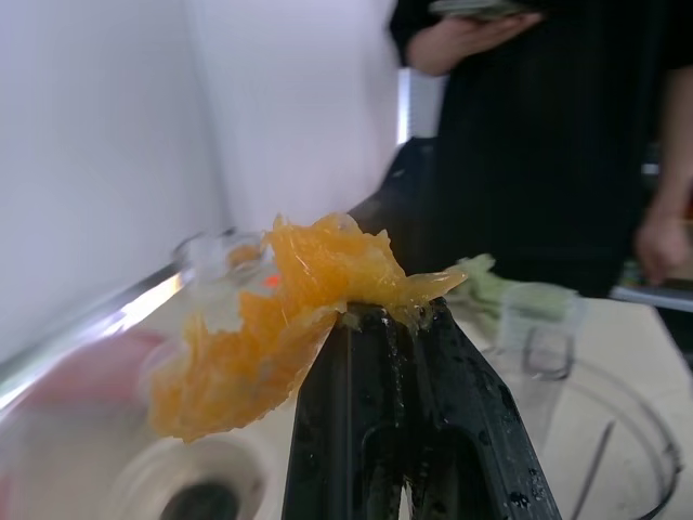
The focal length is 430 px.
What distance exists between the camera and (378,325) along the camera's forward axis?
0.256ft

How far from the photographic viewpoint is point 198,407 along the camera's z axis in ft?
0.32

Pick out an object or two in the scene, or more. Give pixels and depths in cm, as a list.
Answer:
- orange segment (282,324): 9.2 cm

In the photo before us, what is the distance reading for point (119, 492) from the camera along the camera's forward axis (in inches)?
9.58

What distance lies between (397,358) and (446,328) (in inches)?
0.42

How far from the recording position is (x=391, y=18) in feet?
2.59

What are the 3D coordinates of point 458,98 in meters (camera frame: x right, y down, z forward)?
(0.205, -0.298, 0.771)

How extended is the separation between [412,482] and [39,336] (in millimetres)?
772

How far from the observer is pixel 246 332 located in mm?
98

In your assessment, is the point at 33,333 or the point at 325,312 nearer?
the point at 325,312

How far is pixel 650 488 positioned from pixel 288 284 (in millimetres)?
422

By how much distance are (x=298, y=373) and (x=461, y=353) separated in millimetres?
36

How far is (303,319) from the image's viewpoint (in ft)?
0.29

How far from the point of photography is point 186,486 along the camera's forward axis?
260mm

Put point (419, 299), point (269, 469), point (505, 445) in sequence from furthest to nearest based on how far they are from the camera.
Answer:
1. point (269, 469)
2. point (419, 299)
3. point (505, 445)

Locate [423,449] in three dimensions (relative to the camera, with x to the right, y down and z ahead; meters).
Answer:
(0.012, 0.028, 0.063)

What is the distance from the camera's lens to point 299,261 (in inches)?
3.60

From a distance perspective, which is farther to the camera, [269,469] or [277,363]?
[269,469]
